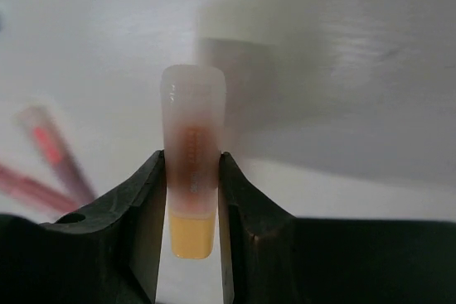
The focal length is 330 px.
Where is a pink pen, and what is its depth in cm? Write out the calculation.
Location: (36, 123)
Edge pixels: (47, 162), (68, 148)
Size in pixels = √((68 − 47)² + (162 − 148)²) = 25 px
Actual size ≈ 1.5 cm
Distance = focal length × actual size / size in pixels = 330 × 1.5 / 25 = 19.8 cm
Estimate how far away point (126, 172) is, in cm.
20.3
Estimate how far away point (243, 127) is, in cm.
15.3
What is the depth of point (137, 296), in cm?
8.4
